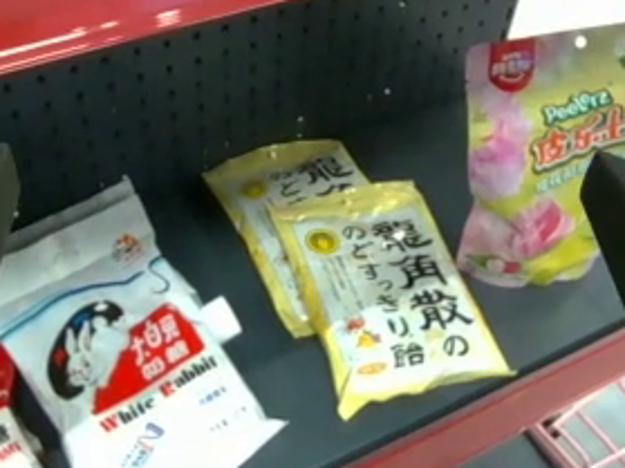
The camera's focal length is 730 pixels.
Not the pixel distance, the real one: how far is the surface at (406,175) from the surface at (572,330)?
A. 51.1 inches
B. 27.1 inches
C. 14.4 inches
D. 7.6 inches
D. 7.6 inches

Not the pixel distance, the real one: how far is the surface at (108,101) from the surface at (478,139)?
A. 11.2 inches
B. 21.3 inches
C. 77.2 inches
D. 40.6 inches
A. 11.2 inches

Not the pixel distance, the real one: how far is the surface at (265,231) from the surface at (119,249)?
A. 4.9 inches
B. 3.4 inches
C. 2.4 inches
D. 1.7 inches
A. 4.9 inches

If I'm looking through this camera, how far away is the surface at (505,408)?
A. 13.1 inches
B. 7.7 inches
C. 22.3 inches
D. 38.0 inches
C. 22.3 inches

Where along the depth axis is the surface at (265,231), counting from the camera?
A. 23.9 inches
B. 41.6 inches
A. 23.9 inches

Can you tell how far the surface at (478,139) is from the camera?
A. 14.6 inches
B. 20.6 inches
B. 20.6 inches

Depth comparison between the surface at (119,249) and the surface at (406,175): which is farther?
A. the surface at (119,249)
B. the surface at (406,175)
B. the surface at (406,175)

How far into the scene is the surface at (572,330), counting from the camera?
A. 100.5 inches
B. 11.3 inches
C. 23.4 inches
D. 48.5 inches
C. 23.4 inches

